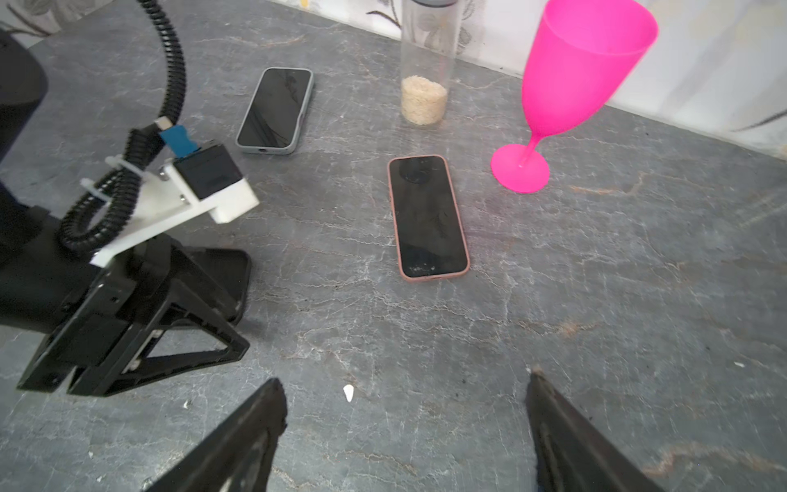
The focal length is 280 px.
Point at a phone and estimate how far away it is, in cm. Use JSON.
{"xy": [427, 224], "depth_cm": 30.8}
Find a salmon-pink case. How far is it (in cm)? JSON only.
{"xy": [444, 275], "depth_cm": 28.3}
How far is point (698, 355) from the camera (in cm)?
26.5
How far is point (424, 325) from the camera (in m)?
0.269
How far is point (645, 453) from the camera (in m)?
0.230
